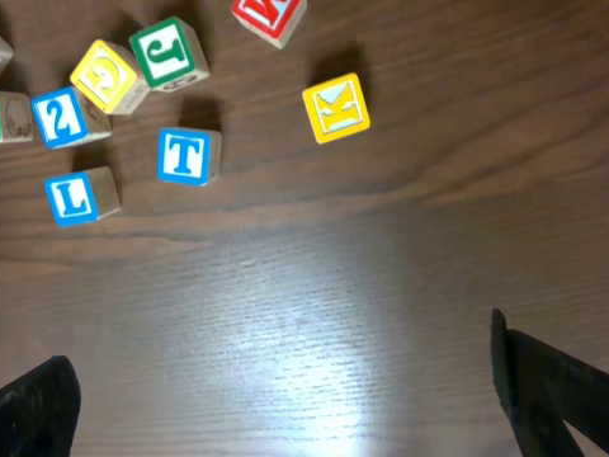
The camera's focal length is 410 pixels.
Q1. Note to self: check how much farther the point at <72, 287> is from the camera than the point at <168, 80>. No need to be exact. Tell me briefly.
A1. by 0.07m

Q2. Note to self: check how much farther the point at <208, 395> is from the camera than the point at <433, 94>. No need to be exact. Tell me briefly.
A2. by 0.06m

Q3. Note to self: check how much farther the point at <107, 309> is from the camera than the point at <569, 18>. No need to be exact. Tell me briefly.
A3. by 0.06m

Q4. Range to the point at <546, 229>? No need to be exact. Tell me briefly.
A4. The point at <546, 229> sits about 0.27m away.

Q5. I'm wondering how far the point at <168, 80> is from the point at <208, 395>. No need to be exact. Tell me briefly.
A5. approx 0.23m

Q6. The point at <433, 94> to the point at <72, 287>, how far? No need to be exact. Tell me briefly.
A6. I'd say 0.28m.

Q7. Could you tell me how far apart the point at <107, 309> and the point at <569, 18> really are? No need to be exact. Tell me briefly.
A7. Somewhere around 0.35m.

